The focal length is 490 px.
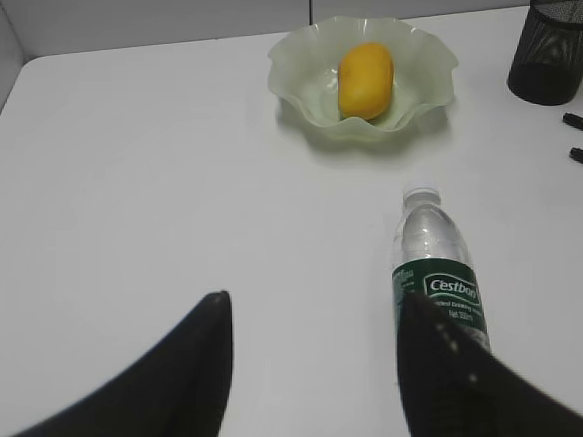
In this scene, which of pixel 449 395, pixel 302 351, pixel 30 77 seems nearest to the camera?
pixel 449 395

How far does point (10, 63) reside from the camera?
633mm

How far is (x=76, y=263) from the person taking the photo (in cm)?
44.4

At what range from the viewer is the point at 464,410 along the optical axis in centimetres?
7.6

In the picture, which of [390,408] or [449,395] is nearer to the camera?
[449,395]

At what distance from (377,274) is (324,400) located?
0.377 feet

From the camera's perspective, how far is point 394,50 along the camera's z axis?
588mm

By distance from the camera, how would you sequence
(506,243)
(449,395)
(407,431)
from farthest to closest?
(506,243)
(407,431)
(449,395)

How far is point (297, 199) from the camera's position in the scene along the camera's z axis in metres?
0.481

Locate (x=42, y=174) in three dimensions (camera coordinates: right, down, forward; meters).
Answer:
(-0.260, -0.046, 0.523)

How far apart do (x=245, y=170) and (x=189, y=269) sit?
5.06 inches

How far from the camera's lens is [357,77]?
0.526 m

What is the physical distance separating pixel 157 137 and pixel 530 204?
1.292 ft

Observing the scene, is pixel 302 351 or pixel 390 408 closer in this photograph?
pixel 390 408

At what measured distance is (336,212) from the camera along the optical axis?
46.7cm

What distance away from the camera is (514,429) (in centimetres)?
6.7

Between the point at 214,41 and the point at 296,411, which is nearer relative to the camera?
the point at 296,411

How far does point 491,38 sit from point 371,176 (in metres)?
0.320

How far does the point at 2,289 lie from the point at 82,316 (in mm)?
82

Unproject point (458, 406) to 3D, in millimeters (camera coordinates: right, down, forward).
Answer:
(26, 30, 79)

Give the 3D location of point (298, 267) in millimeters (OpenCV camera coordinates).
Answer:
(6, 42, 428)

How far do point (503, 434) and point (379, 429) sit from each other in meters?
0.298

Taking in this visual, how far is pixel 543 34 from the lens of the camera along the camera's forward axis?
505 millimetres
